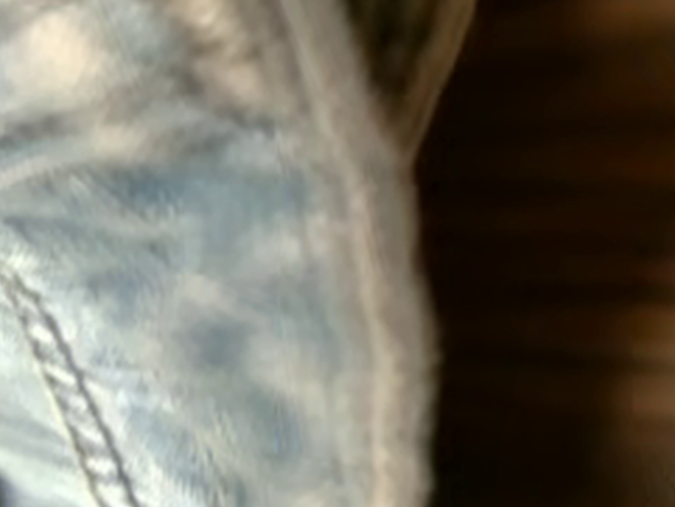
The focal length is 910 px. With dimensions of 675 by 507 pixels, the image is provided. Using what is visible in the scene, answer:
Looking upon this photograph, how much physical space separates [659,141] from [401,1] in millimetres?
35

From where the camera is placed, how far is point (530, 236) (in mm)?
118

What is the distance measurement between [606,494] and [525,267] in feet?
0.107

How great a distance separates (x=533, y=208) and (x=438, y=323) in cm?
2.4

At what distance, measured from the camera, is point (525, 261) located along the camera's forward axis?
12.0cm

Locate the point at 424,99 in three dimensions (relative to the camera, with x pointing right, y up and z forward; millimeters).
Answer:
(11, 20, 120)

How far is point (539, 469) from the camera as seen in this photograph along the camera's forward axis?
12.9 cm

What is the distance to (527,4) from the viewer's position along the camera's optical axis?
10.9cm

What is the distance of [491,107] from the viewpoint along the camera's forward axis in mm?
116

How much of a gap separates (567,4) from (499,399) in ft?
0.177

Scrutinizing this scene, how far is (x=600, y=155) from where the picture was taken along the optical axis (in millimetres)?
110

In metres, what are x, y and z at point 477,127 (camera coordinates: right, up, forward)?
(0.018, 0.016, 0.118)

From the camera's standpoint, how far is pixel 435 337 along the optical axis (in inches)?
5.30

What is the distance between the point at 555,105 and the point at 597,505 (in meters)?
0.054

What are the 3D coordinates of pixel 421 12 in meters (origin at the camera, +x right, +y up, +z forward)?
(0.010, 0.030, 0.114)

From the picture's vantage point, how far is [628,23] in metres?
0.104

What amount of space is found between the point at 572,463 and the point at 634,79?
0.052 meters

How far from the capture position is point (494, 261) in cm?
12.2
